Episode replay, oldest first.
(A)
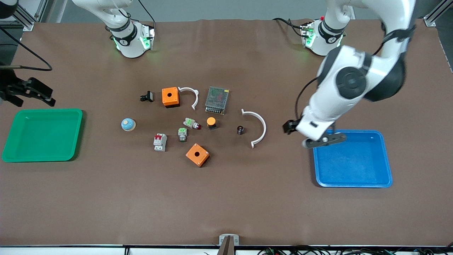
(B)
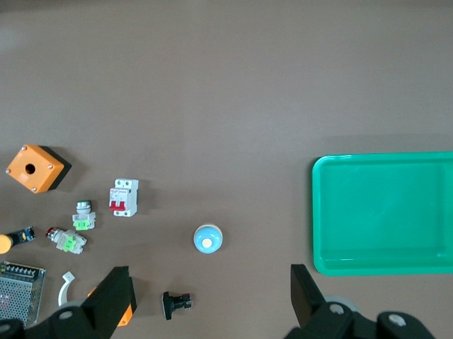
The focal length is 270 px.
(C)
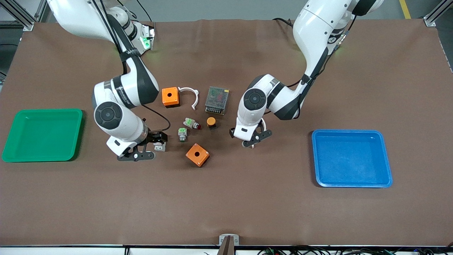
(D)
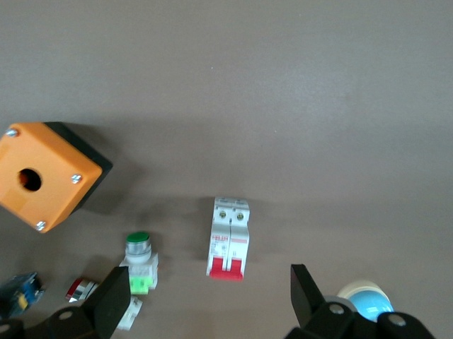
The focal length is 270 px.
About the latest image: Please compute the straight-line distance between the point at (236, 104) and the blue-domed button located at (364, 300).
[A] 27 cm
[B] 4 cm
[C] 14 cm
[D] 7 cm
A
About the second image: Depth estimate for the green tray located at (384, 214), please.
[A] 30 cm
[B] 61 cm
B
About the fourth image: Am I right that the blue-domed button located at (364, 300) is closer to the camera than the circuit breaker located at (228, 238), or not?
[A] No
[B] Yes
A
